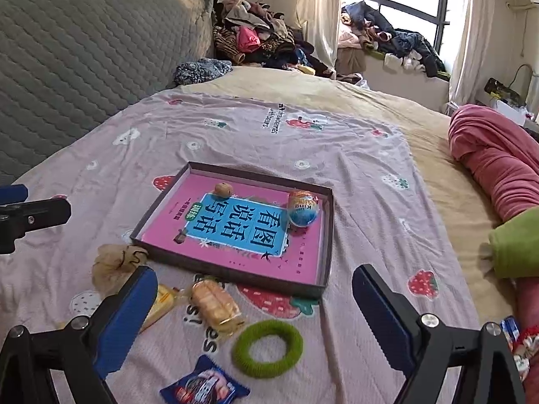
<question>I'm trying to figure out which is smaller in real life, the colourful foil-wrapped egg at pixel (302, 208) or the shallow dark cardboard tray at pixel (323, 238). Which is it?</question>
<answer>the colourful foil-wrapped egg</answer>
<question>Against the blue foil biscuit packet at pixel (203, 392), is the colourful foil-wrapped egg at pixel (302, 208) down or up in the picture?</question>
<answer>up</answer>
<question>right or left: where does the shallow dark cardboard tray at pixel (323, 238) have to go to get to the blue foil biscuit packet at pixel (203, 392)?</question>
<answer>left</answer>
